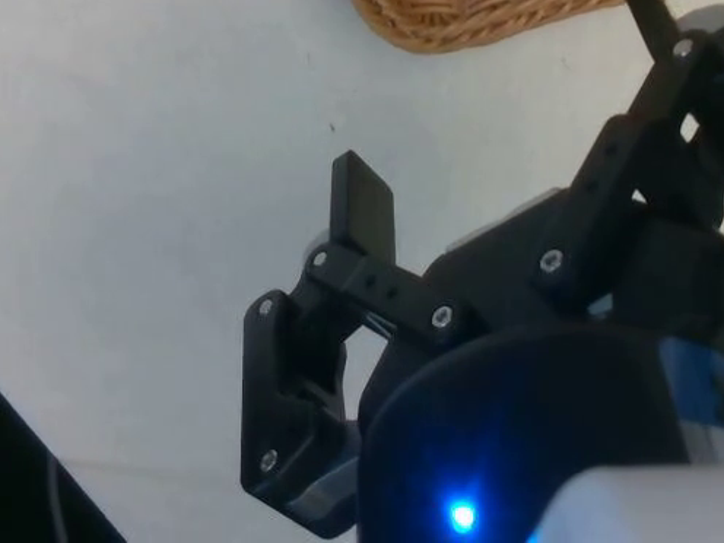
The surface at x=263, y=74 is 0 millimetres above the table.
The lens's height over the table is 399 millimetres.
